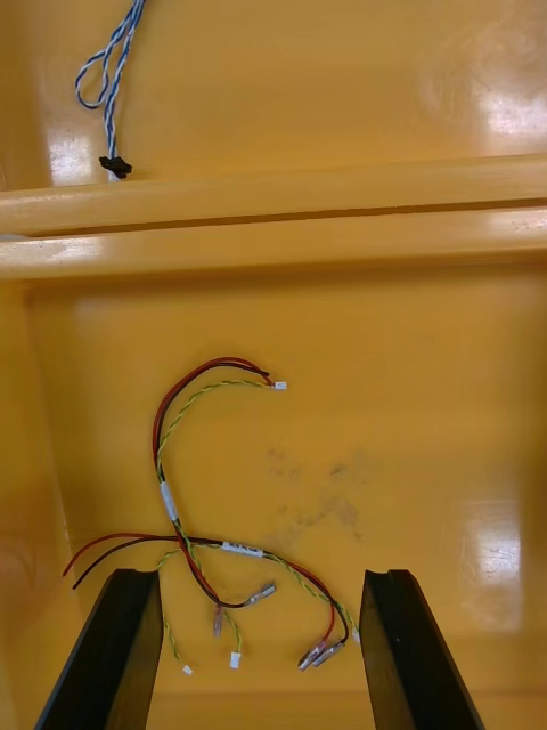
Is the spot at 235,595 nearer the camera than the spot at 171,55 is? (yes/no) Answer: no
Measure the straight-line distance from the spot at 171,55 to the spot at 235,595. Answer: about 291 mm
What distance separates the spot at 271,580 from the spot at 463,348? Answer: about 172 mm
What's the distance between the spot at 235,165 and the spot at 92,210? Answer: about 83 mm
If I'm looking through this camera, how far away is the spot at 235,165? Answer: about 218 mm
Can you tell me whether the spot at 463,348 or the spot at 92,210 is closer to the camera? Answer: the spot at 92,210
